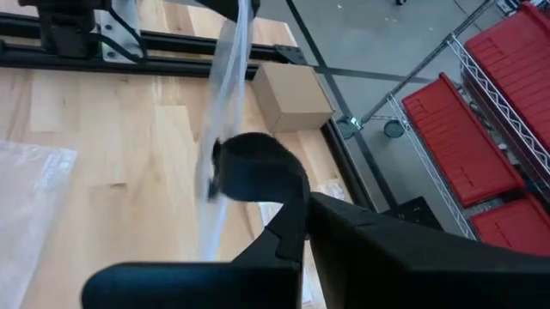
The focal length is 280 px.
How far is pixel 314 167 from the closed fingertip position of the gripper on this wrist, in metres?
0.348

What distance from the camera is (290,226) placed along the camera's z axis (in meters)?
0.076

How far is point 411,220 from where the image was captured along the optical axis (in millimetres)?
694

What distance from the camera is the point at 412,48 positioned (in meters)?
2.782

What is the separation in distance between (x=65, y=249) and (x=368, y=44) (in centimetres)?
265.1

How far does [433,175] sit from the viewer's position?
1.153 m

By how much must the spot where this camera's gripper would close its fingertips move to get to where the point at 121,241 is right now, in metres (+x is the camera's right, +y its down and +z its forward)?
(-0.174, 0.073, 0.183)

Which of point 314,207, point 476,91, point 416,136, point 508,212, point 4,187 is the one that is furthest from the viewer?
point 416,136

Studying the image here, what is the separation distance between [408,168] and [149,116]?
66.04 inches

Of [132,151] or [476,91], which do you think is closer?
[132,151]

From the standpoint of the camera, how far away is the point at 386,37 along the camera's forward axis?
2686 millimetres

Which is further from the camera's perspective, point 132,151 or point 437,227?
point 437,227

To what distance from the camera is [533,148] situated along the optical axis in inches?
34.23

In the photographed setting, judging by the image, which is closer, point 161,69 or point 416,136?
point 161,69

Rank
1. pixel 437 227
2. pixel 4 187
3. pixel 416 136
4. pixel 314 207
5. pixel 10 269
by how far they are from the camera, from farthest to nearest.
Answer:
1. pixel 416 136
2. pixel 437 227
3. pixel 4 187
4. pixel 10 269
5. pixel 314 207

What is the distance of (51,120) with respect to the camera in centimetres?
32.6

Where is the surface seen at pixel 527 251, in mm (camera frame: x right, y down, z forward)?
(855, 327, 941)

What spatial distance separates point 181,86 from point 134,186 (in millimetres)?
179

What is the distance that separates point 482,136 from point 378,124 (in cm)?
78.2

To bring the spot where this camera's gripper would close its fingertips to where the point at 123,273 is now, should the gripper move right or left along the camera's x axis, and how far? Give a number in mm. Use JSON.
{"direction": "left", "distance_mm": 30}

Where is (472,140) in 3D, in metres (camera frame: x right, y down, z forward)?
(0.785, -0.060, 1.107)

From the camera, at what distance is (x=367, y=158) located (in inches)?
64.41

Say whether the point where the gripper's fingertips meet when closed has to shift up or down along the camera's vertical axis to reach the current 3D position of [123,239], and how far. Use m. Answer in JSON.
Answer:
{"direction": "down", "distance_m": 0.072}

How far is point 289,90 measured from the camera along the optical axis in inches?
17.64

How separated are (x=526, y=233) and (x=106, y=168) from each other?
125.9 cm

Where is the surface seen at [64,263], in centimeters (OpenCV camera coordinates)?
(-20.3, 10.4, 26.4)

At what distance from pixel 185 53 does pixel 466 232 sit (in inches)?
44.62
